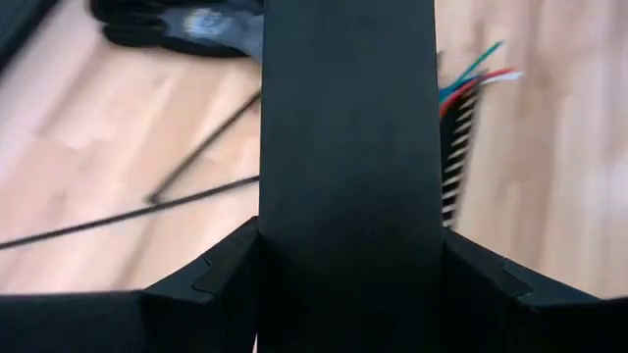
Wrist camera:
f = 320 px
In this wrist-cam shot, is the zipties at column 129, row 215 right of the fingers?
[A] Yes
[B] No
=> [B] No
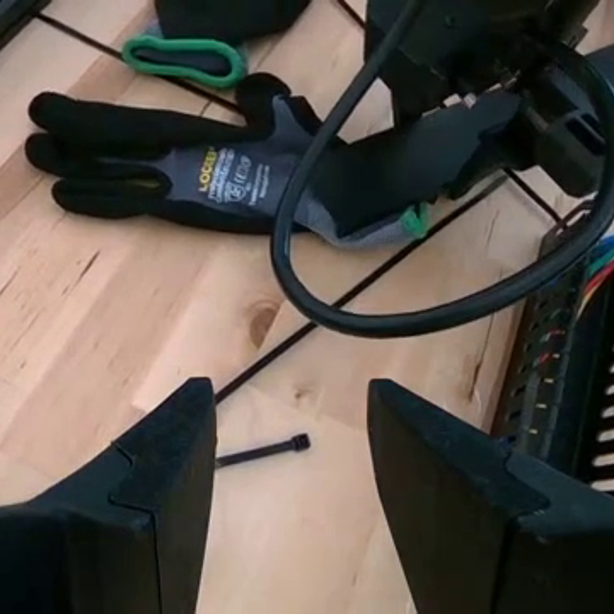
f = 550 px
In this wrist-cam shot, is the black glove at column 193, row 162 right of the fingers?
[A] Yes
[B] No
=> [B] No
